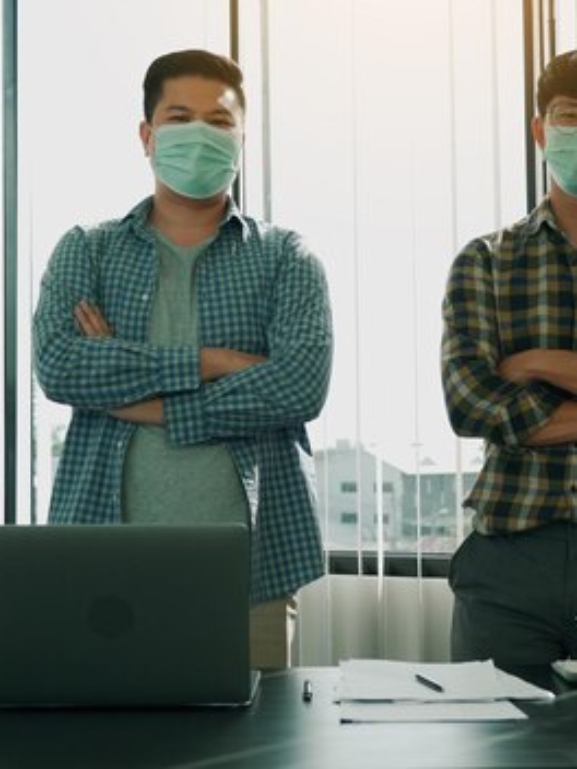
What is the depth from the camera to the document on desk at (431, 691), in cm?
166.7
